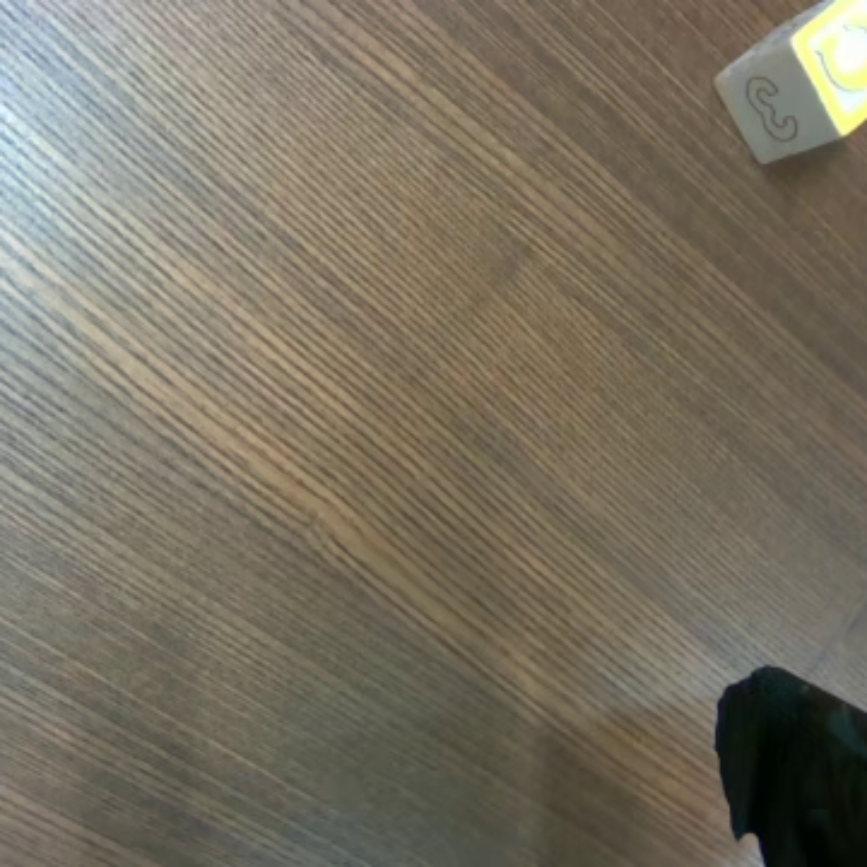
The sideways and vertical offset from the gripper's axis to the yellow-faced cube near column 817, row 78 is 12 centimeters right and 7 centimeters up.
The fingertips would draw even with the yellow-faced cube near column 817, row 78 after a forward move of 15 centimeters.
